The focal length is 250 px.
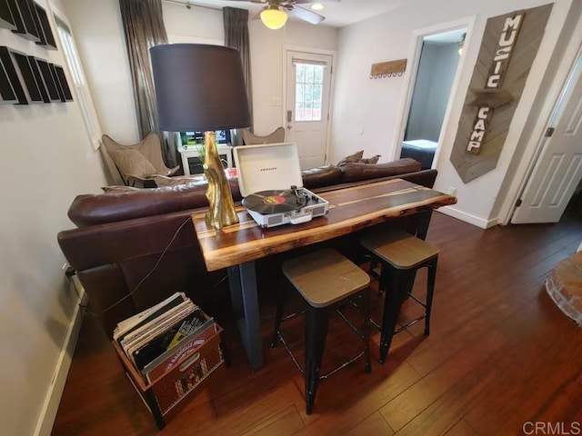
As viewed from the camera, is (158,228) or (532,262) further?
(532,262)

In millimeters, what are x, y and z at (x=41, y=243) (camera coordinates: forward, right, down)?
(1386, -1396, 145)

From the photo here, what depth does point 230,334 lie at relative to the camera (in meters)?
1.57

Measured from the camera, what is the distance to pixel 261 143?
13.8ft

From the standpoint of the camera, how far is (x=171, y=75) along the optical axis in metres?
0.89

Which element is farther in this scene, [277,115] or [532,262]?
[277,115]

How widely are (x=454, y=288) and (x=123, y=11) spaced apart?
15.0ft

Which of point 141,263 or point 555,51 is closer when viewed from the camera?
point 141,263

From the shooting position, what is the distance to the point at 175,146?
3.64 m

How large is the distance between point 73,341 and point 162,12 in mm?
3812

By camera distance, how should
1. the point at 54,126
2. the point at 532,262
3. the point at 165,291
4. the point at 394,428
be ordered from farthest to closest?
the point at 532,262 → the point at 54,126 → the point at 165,291 → the point at 394,428

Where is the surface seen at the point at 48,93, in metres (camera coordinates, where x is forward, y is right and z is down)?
(1.71, -1.68, -0.86)

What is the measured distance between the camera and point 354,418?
1.16 m

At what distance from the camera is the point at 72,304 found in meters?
1.60

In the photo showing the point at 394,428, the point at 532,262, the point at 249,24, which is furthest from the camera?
the point at 249,24

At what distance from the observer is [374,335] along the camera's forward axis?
5.11 feet

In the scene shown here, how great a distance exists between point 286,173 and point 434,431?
1.39 meters

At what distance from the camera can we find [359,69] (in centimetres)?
408

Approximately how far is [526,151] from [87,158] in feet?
14.5

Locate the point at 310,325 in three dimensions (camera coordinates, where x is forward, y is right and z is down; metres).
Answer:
(1.04, 0.08, 0.45)

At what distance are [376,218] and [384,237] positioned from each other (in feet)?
0.93

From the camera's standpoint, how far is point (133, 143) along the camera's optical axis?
3506 millimetres

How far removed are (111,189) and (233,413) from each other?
1.40 meters
